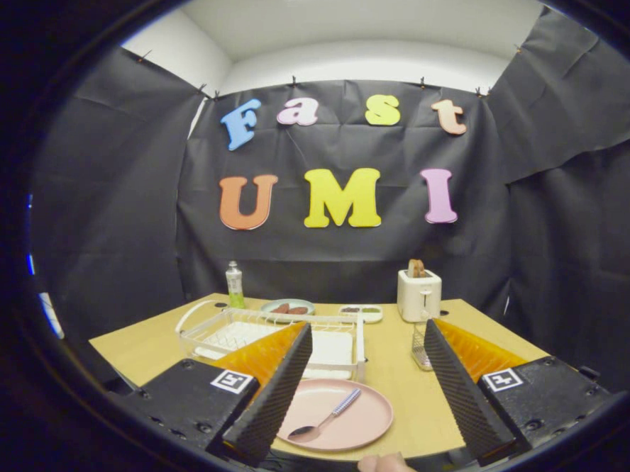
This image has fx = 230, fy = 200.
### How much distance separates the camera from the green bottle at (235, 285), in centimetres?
79.4cm

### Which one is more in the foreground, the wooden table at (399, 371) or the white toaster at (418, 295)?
the wooden table

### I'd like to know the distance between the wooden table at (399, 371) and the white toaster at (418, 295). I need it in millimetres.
315mm

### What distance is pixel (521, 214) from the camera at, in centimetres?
75.2cm

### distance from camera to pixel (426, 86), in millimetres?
966mm

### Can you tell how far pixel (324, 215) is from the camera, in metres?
1.030m

